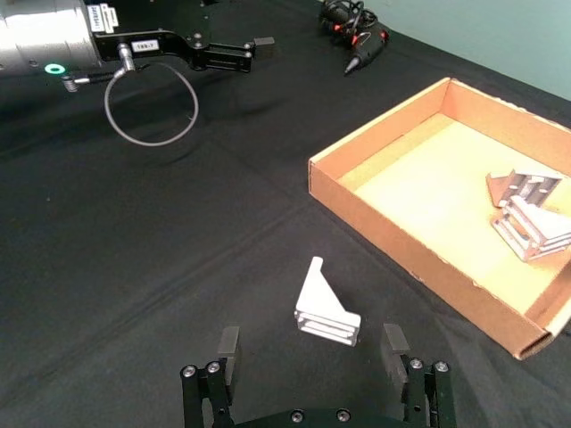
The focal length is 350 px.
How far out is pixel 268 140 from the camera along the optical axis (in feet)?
1.223

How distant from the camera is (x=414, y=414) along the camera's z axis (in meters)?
0.116

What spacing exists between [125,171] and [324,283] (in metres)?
0.237

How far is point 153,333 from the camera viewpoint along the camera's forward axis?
0.792 feet

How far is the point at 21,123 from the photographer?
1.317ft

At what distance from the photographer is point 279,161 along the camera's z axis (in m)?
0.352

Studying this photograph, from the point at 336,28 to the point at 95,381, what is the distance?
1.597 feet

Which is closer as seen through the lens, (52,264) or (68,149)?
(52,264)

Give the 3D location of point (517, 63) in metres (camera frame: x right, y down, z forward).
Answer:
(0.440, -0.285, 0.656)

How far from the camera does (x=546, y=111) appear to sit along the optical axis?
1.286 ft

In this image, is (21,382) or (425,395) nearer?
(425,395)

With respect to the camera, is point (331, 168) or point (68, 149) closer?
point (331, 168)

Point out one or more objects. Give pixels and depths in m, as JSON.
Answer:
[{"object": "tan box", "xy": [401, 242], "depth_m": 0.253}]

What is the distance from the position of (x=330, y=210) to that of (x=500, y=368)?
6.50 inches

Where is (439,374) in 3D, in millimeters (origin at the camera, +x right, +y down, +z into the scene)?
(57, 59, 129)

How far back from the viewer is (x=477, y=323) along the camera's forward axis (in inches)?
9.24

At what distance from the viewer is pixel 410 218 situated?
298 mm

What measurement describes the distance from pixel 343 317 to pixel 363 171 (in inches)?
6.64
